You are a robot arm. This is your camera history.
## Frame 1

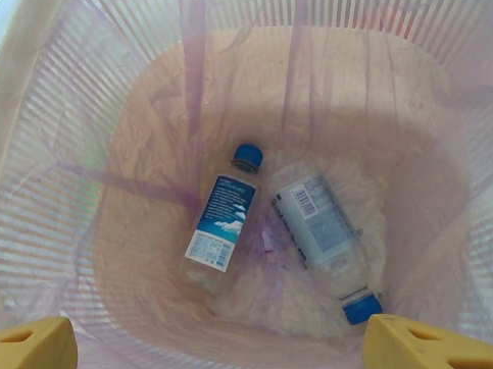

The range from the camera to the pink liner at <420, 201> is 31.6 centimetres.
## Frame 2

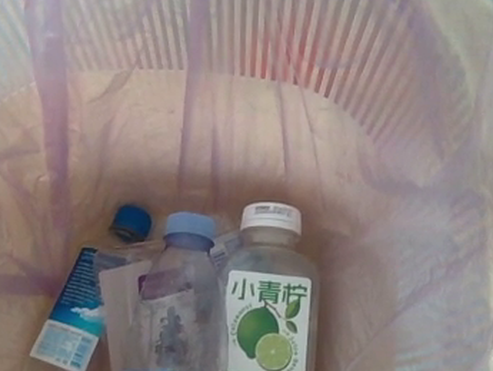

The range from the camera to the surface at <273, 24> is 28.3 centimetres.
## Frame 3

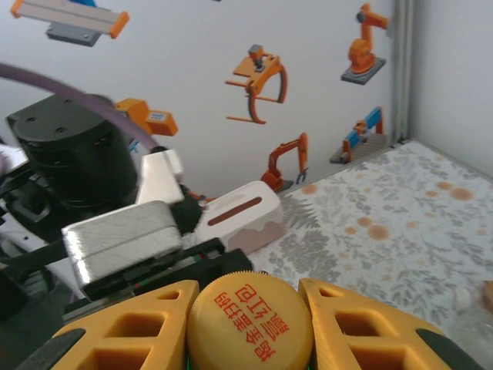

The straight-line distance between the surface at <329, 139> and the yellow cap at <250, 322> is 82.9 centimetres.
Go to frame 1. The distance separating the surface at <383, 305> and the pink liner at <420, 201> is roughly 12.2 centimetres.
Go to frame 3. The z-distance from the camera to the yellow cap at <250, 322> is 7.1 centimetres.
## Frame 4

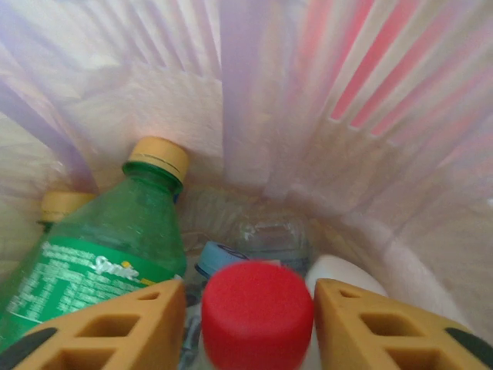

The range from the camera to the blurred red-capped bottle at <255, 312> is 7.5 centimetres.
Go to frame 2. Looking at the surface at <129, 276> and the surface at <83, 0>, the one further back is the surface at <129, 276>.
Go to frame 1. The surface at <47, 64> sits 20.6 centimetres from the camera.
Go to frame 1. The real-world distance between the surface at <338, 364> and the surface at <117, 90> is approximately 22.0 centimetres.
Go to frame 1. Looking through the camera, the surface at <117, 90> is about 26.6 centimetres away.
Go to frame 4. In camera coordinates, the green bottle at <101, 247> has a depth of 11.2 centimetres.
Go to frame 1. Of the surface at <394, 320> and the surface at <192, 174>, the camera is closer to the surface at <394, 320>.
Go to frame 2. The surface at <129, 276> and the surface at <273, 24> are 18.6 centimetres apart.
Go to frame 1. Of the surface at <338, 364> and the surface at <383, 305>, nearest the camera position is the surface at <338, 364>.
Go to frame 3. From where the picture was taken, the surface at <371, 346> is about 5.9 centimetres away.
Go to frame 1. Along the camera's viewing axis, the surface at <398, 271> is 35.7 centimetres out.
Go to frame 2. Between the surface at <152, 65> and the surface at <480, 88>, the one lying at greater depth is the surface at <152, 65>.
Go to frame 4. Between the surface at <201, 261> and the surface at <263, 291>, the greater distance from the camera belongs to the surface at <201, 261>.
